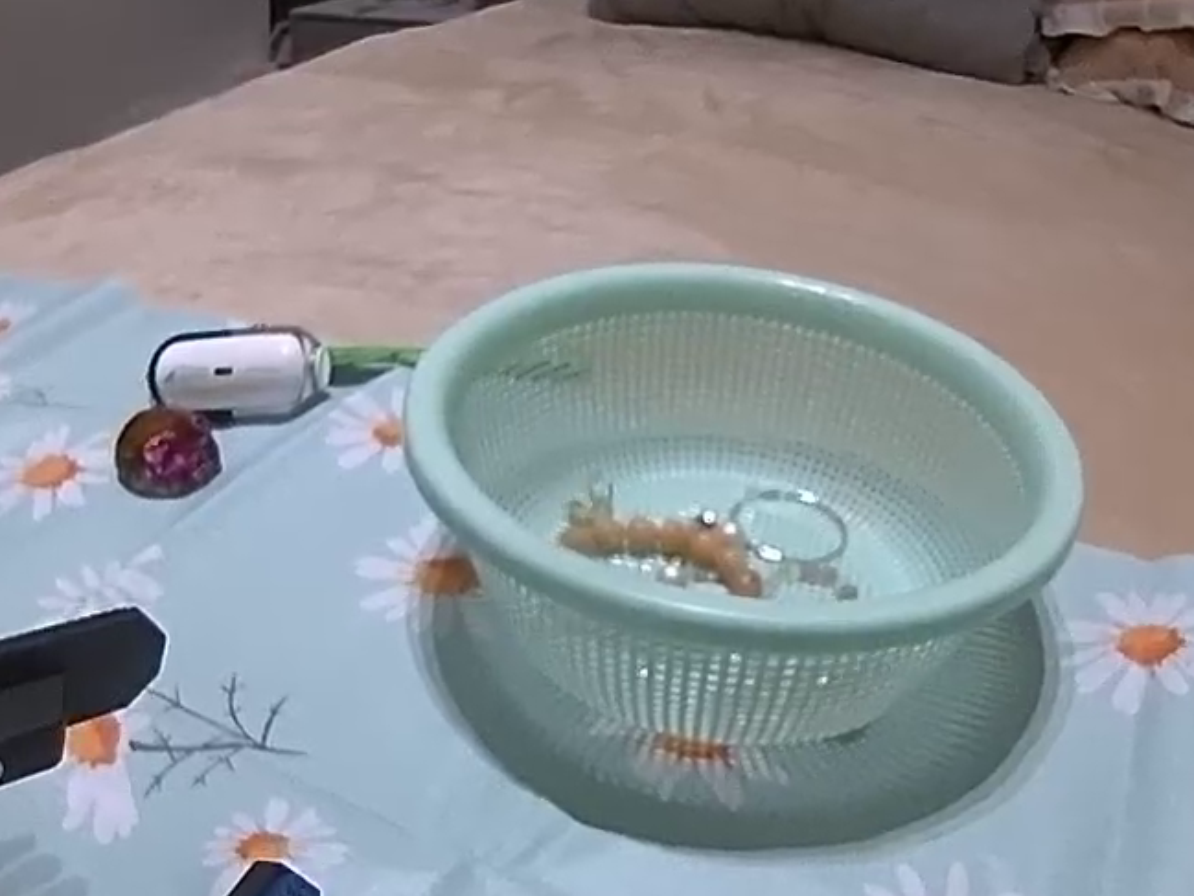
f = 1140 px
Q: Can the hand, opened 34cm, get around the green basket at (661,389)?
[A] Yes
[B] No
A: A
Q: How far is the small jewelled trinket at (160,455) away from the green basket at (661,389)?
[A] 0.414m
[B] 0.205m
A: B
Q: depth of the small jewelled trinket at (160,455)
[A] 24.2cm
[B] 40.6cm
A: B
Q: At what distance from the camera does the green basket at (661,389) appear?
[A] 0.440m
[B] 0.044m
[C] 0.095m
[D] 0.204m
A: A
